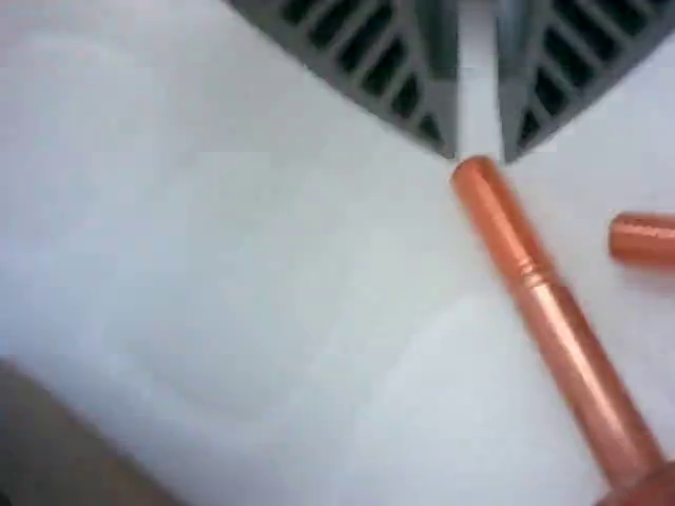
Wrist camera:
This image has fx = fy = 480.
viewer distance to the point at <71, 155>: 16.2cm.
d(the point at <70, 168>, the point at <34, 159>): 1.1cm.
the point at <40, 210> range from camera: 16.2cm.
the point at <70, 168> distance from lens: 16.3cm.
